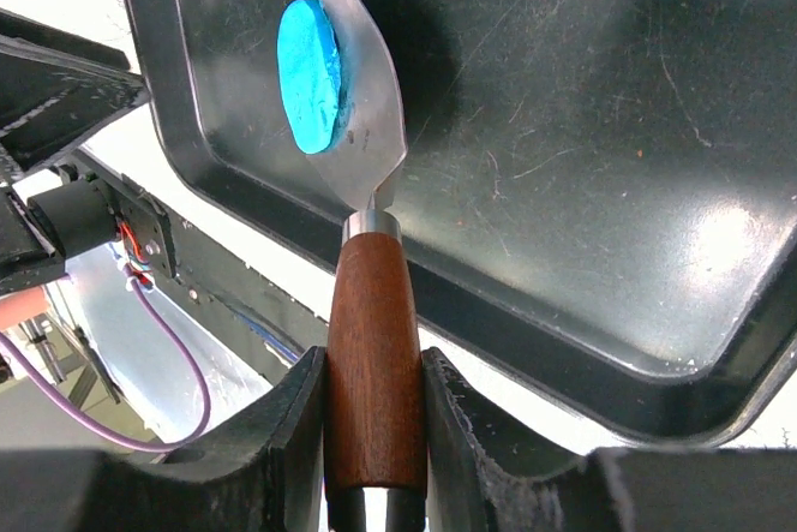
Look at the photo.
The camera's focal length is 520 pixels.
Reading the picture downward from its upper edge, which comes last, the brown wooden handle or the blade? The brown wooden handle.
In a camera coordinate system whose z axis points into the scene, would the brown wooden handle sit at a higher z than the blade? No.
